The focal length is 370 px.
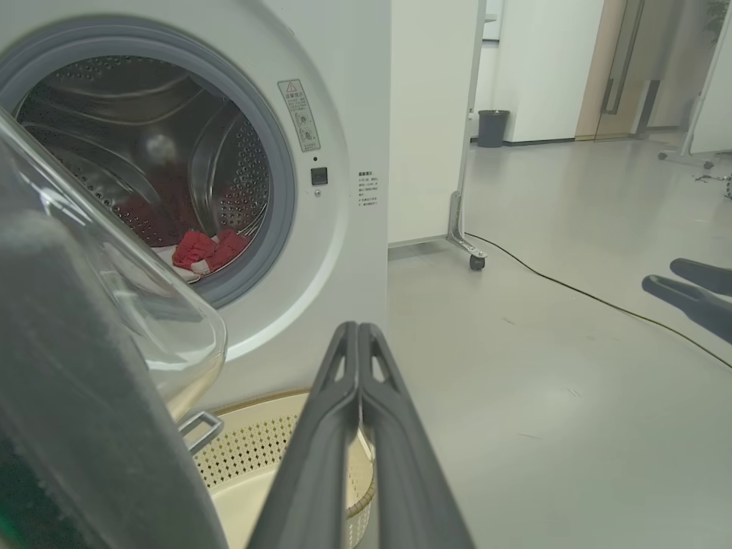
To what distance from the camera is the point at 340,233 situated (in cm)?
50.6

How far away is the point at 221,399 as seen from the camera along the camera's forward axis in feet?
1.811

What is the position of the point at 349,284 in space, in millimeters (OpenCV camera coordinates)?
(-25, 14, 552)

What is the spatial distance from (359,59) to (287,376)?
18.13 inches

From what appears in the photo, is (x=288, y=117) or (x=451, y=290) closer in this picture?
(x=288, y=117)

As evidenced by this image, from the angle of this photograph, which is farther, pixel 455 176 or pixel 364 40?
pixel 455 176

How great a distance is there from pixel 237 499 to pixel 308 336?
0.858 ft

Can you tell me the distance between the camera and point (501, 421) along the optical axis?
785 millimetres

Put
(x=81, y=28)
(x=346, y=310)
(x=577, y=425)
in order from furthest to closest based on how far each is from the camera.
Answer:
(x=577, y=425) > (x=346, y=310) > (x=81, y=28)

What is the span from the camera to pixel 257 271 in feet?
1.603

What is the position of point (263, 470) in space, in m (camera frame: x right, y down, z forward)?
(-0.159, 0.304, 0.555)

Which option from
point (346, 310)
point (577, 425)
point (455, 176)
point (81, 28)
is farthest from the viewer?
point (455, 176)

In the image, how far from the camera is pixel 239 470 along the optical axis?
0.543 meters

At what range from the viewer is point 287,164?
45.3cm

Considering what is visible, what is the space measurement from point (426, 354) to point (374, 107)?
654 millimetres

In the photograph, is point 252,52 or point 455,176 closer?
point 252,52

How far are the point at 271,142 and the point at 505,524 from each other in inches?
26.25

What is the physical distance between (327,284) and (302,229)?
0.090 meters

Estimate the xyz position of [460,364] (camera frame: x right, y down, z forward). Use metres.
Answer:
(0.238, 0.227, 0.931)

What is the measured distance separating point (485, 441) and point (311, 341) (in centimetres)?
42.3

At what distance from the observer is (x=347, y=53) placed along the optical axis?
1.372 ft

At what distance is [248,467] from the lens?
549mm

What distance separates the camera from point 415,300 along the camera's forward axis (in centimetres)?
118.1
